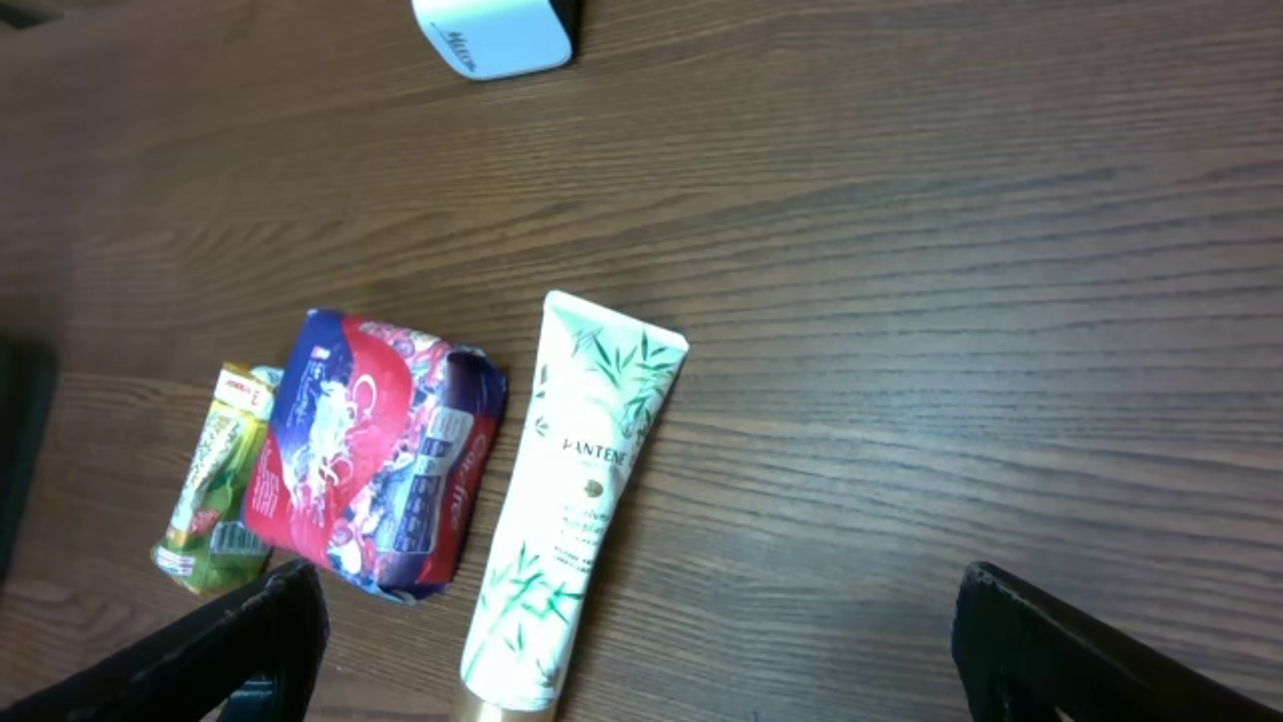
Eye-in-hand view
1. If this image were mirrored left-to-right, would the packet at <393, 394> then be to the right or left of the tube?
Right
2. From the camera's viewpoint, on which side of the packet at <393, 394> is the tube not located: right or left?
Left
